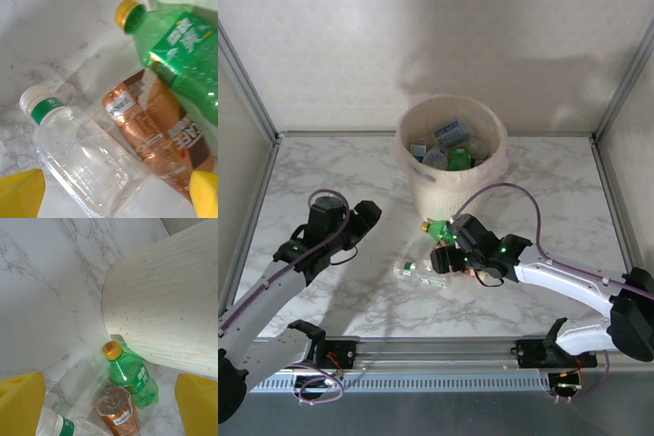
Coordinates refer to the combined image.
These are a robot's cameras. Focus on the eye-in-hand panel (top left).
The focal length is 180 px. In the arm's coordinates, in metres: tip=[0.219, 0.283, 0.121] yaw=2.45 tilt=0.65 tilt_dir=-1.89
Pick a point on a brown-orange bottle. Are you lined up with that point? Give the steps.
Brown-orange bottle: at (162, 136)
Where the gripper would land, going straight down: (136, 165)
Gap right in the image ~ 0.022 m
Gap up in the image ~ 0.023 m
Image right, in the arm's axes = (cos(yaw), sin(yaw)) = (cos(2.45), sin(2.45)) = (-0.770, 0.638)
Image up, in the arm's axes = (-sin(yaw), cos(yaw)) = (-0.638, -0.770)
Move = gap right * image right + gap up * image up = 0.022 * (-0.770, 0.638) + 0.023 * (-0.638, -0.770) = (-0.032, -0.004) m
New position = tip + move = (0.219, 0.283) + (-0.032, -0.004) = (0.187, 0.279) m
Distance to move = sqrt((-0.032)**2 + (-0.004)**2) = 0.032 m
Lined up (within 0.02 m)? 0.032 >= 0.02, so no
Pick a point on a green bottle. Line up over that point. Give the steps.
Green bottle: at (193, 68)
Where the gripper would land, going straight down: (136, 165)
Gap right in the image ~ 0.048 m
Gap up in the image ~ 0.076 m
Image right, in the arm's axes = (cos(yaw), sin(yaw)) = (cos(2.45), sin(2.45)) = (-0.770, 0.638)
Image up, in the arm's axes = (-sin(yaw), cos(yaw)) = (-0.638, -0.770)
Move = gap right * image right + gap up * image up = 0.048 * (-0.770, 0.638) + 0.076 * (-0.638, -0.770) = (-0.085, -0.028) m
New position = tip + move = (0.219, 0.283) + (-0.085, -0.028) = (0.134, 0.255) m
Distance to move = sqrt((-0.085)**2 + (-0.028)**2) = 0.089 m
Lined up to begin with (within 0.02 m)? 0.089 >= 0.02, so no
